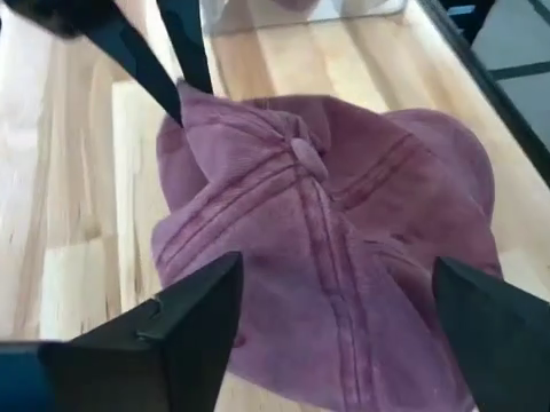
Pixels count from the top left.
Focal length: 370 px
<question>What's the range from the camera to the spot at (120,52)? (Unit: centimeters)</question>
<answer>Roughly 14.5 cm.</answer>
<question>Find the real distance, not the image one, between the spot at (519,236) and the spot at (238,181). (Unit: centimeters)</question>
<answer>22.2 cm</answer>
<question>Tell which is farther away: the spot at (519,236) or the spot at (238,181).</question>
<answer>The spot at (519,236) is the farther one.</answer>
